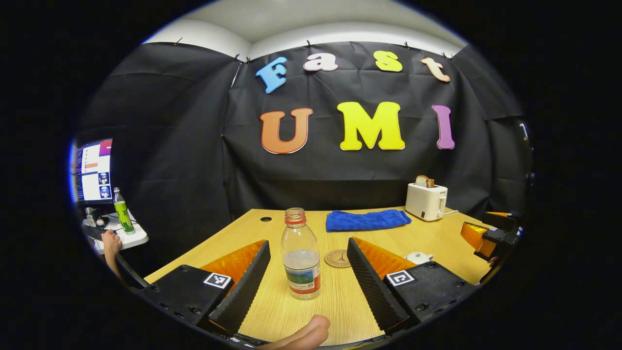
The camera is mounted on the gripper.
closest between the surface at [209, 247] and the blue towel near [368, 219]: The surface at [209, 247].
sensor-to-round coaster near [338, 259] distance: 328 millimeters.
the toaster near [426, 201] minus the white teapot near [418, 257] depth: 296 millimeters.
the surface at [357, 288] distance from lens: 216 millimeters.
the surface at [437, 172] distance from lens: 633 millimeters.
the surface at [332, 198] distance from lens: 743 millimeters.
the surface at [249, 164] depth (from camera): 782 millimeters.
